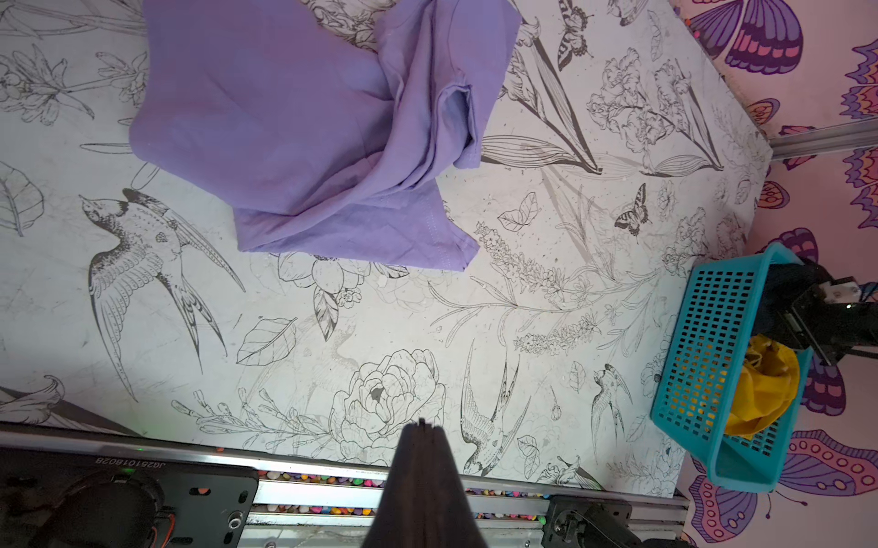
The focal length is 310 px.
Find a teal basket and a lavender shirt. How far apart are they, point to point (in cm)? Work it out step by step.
Teal basket: pixel (724, 290), depth ≈ 48.6 cm
Lavender shirt: pixel (309, 128), depth ≈ 25.1 cm
Gap across the image ≈ 58.5 cm
Depth gap = 48.6 - 25.1 = 23.5 cm
Distance = √(gap across the image² + depth gap²) = √(58.5² + 23.5²) = 63.0 cm
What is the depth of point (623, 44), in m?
0.44
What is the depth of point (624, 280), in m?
0.48
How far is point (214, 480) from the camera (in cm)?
26.5
